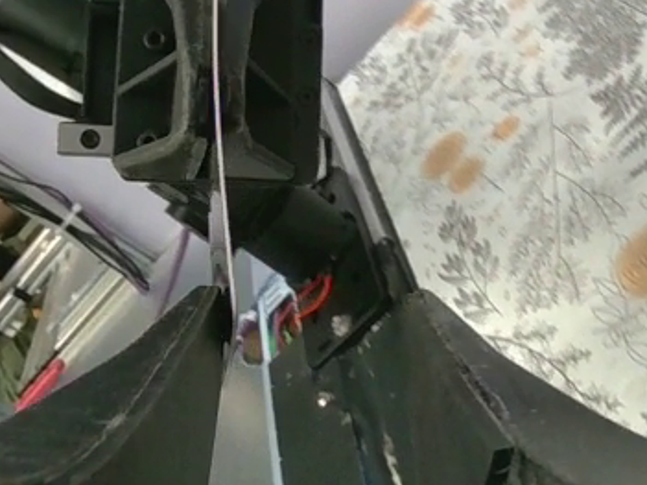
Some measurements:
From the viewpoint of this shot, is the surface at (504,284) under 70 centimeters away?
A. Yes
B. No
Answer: A. Yes
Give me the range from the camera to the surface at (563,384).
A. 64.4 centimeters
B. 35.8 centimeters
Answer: B. 35.8 centimeters
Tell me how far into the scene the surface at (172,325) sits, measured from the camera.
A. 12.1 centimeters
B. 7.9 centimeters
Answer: A. 12.1 centimeters
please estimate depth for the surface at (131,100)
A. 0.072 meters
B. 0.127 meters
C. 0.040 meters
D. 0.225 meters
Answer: D. 0.225 meters
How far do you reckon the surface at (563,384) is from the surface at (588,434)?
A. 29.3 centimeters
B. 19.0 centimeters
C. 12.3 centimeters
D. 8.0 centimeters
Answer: A. 29.3 centimeters
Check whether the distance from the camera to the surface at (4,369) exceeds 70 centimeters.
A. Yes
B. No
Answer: A. Yes
